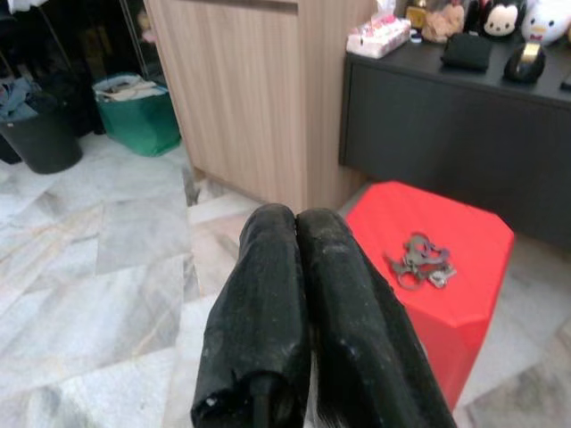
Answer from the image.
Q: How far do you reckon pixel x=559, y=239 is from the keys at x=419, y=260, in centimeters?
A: I'd say 52.6 centimeters.
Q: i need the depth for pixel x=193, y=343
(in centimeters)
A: Close to 97.6 centimeters.
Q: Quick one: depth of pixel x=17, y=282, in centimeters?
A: Approximately 116.7 centimeters.
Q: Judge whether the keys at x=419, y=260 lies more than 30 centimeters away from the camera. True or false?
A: true
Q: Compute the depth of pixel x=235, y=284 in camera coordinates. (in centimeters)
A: 6.3 centimeters from the camera.
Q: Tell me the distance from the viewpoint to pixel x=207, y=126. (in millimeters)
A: It's roughly 1242 millimeters from the lens.
